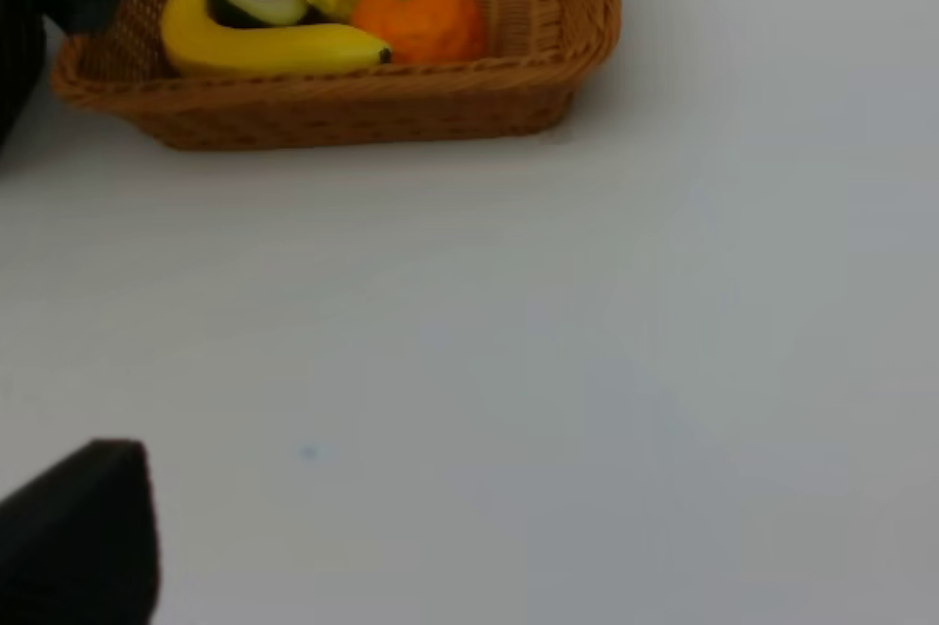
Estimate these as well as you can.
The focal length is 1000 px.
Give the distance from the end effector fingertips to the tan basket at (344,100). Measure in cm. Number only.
40.8
